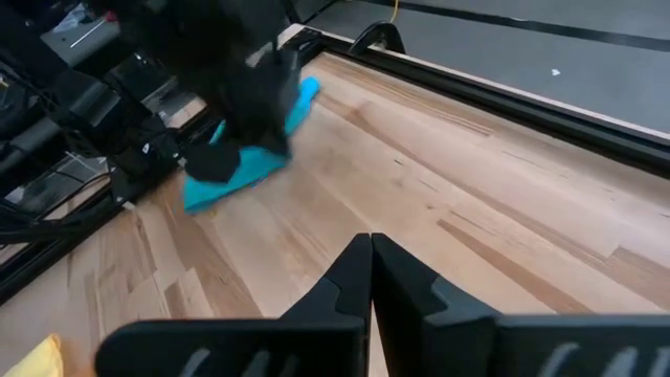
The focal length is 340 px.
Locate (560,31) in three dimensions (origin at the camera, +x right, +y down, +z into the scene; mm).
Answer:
(1088, -782, 1659)

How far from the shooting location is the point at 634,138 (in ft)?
0.94

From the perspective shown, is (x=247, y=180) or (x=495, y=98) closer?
(x=495, y=98)

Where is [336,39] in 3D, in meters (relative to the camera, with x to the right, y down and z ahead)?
(-0.006, -0.260, 0.582)

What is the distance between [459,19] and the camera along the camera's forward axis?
6.695 ft

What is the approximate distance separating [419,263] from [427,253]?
23.1cm

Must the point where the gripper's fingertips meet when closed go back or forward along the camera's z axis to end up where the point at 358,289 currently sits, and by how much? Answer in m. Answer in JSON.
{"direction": "back", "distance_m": 0.041}

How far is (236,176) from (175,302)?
0.573ft

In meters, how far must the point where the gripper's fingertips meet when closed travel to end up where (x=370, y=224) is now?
0.24

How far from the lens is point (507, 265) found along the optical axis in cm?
27.0

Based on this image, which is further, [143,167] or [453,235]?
[143,167]

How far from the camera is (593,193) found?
27.8 centimetres

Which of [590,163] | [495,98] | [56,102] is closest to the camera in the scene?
[590,163]

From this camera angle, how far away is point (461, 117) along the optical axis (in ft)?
1.26

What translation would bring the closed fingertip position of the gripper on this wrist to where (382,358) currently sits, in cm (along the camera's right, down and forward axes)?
(2.3, 11.2, 15.4)

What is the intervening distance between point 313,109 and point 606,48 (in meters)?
1.65

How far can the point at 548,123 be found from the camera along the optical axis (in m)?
0.33

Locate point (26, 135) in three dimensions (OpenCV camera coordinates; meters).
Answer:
(-0.700, -0.123, 0.751)

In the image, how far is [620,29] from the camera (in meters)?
1.53

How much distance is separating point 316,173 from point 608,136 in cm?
29.5

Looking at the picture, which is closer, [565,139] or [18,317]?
[565,139]

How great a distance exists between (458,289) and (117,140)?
55.4 centimetres

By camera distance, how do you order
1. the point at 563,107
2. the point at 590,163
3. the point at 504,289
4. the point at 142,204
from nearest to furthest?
the point at 504,289 < the point at 590,163 < the point at 563,107 < the point at 142,204

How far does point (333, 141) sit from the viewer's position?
17.56 inches

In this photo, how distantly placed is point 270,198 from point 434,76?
263 mm

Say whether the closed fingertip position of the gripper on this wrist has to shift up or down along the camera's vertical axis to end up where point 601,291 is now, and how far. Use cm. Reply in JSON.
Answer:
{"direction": "down", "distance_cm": 5.2}

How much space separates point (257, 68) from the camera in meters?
0.36
